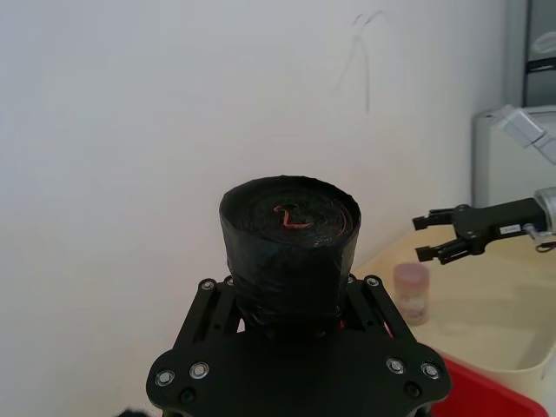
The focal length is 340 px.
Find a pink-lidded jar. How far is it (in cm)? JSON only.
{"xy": [412, 277], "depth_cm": 48.2}
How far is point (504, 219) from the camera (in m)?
0.40
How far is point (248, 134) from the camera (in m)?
0.38
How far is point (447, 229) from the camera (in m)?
0.69
